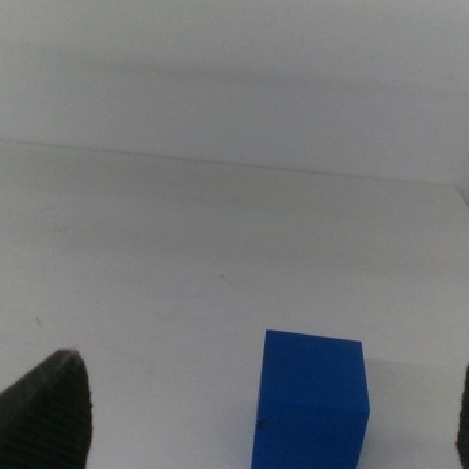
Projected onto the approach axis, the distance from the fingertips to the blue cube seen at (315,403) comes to 0.122 m.
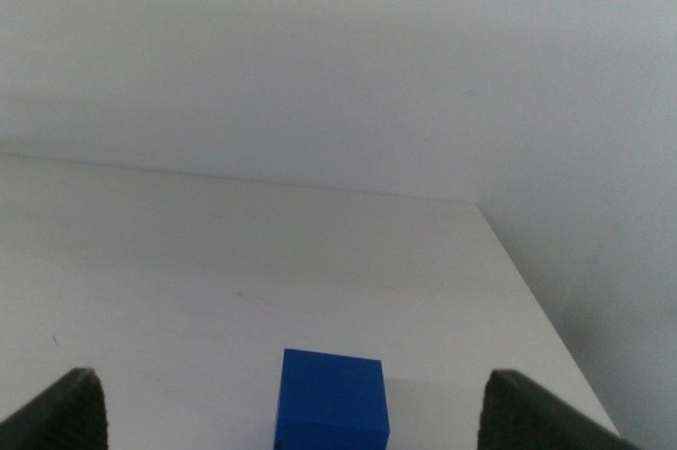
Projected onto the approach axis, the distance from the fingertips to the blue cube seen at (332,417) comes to 0.124 m.
